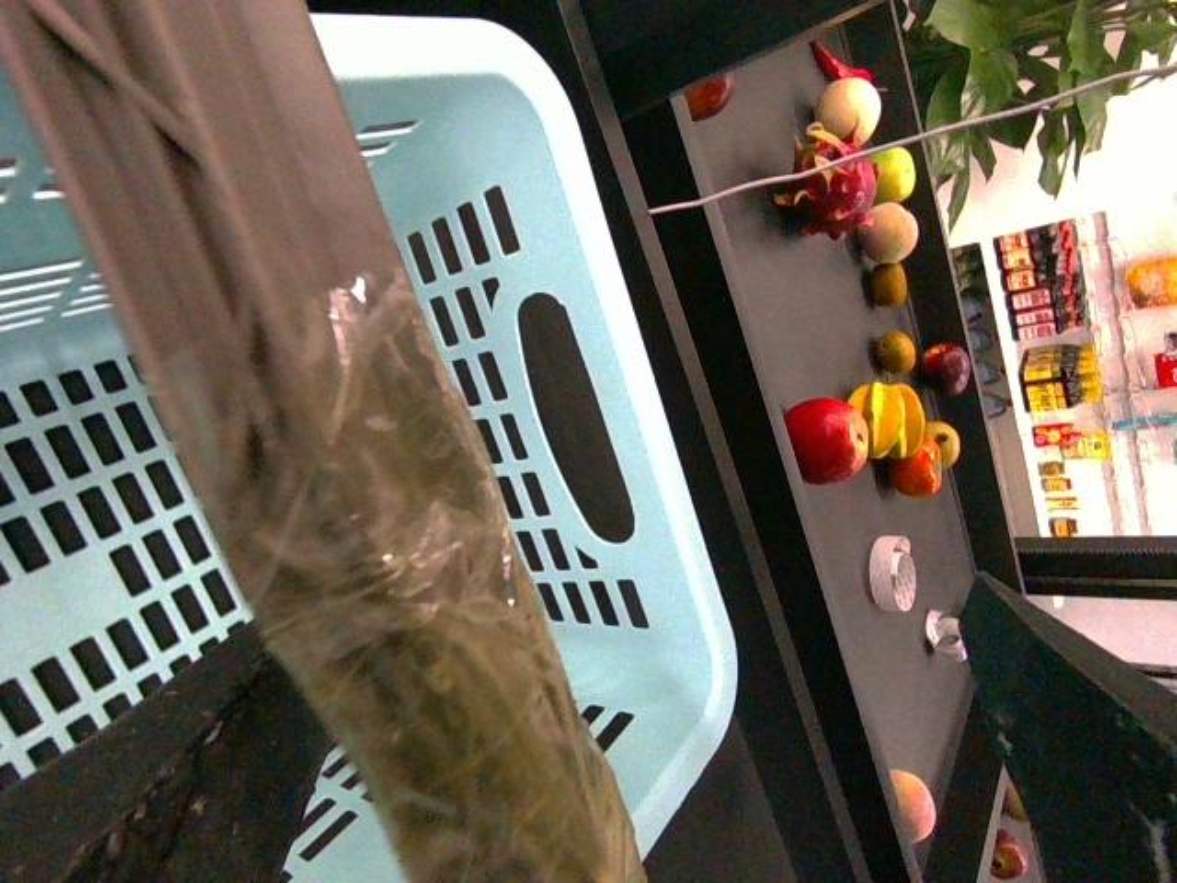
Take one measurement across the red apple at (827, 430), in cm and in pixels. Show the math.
Physical size ≈ 9.4 cm
Opposite edges: (818, 398), (843, 479)
Size in the image = √((843 - 818)² + (479 - 398)²) = 85 px
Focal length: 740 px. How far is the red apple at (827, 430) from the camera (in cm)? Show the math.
Depth = focal length × physical size / size in the image = 740 × 9.4 / 85 = 81.8 cm
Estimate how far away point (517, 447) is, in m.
0.325
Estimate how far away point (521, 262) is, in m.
0.285
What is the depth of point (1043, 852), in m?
0.087
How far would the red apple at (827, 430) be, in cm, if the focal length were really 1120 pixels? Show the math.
Depth = focal length × physical size / size in the image = 1120 × 9.4 / 85 = 123.9 cm
